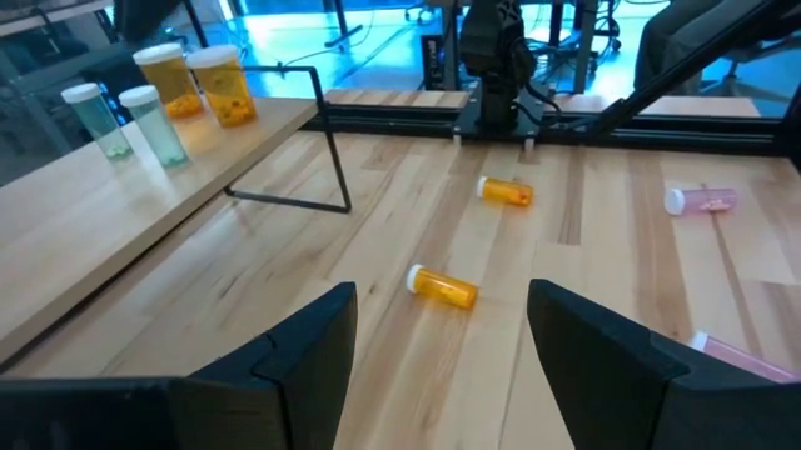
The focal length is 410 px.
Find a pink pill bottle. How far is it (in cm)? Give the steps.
Position in the image: (685, 200)
Edges: (665, 202), (736, 202)
Apparent span = 736 - 665 = 71 px
Actual span ≈ 7.4 cm
Depth = focal length · actual span / apparent span = 410 · 7.4 / 71 = 42.7 cm
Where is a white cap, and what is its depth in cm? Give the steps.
Position in the image: (84, 91)
Edges: (64, 98), (98, 87)
Apparent span = √((98 - 64)² + (98 - 87)²) = 36 px
Actual span ≈ 2.8 cm
Depth = focal length · actual span / apparent span = 410 · 2.8 / 36 = 31.9 cm
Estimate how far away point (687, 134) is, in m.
0.541
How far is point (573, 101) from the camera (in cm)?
68.1
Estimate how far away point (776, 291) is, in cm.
35.2
